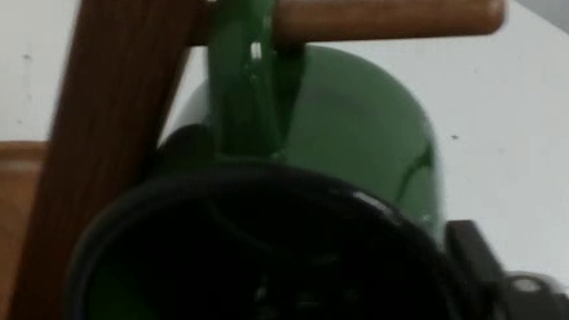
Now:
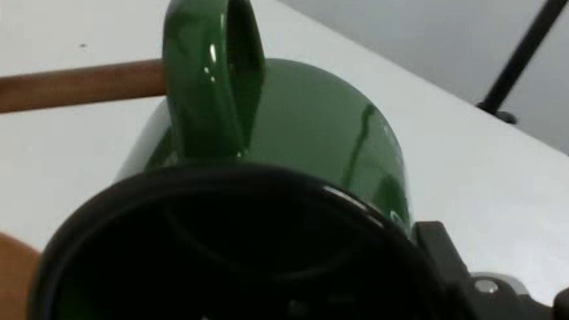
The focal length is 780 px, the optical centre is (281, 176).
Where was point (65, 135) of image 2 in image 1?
hidden
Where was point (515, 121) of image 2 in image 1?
out of view
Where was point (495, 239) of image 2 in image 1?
out of view
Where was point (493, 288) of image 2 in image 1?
moved
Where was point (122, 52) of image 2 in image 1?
out of view
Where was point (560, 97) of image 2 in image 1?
out of view
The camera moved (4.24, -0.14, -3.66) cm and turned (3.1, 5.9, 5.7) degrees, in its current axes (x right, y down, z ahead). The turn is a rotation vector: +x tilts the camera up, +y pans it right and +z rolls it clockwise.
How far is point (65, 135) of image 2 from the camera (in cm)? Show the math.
In image 1: hidden, so can't triangulate
Estimated depth ≈ 42.8 cm
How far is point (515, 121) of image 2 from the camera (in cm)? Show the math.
In image 1: out of view, so can't triangulate
Estimated depth ≈ 82.3 cm
